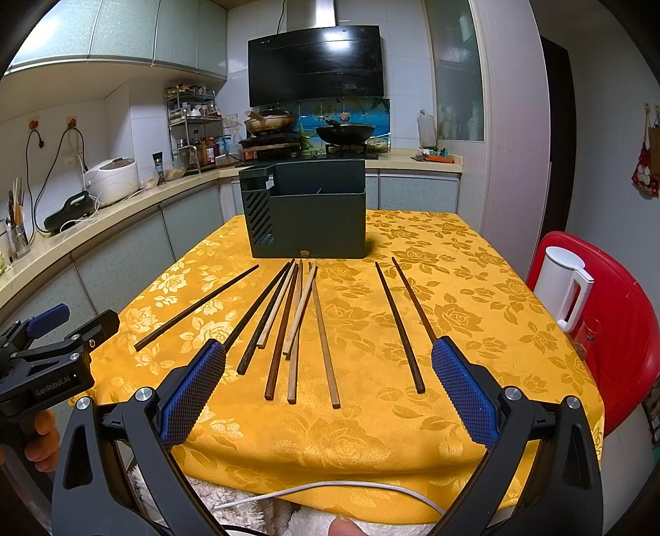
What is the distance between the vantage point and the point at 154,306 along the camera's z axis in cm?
32.9

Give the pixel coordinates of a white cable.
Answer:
[331,483]

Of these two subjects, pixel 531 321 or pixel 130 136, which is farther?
pixel 130 136

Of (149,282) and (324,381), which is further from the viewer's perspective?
(149,282)

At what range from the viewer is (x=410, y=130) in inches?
55.28

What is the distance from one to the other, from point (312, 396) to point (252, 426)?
0.060m

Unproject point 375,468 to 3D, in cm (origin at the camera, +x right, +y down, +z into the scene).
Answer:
(3.5, 14.3, 14.0)

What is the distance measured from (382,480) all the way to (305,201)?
379mm

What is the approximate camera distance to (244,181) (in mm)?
396

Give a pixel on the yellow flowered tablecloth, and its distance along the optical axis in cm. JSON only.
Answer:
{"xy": [454, 264], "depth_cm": 40.0}

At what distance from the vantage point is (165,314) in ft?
1.030

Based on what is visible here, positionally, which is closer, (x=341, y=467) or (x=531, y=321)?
(x=341, y=467)

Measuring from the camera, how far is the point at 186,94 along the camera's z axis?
42.34 inches

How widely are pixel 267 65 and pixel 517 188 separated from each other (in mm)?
1547

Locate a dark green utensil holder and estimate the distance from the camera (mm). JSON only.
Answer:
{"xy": [307, 210], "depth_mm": 404}

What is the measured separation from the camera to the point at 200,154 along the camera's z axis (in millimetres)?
1284

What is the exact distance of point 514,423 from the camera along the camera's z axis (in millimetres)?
48

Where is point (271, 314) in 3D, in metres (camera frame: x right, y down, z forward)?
(-0.069, 0.054, 0.305)

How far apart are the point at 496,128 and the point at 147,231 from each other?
4.280 ft

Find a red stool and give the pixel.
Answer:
[627, 322]

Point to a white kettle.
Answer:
(563, 285)

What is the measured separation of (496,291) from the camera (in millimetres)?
322
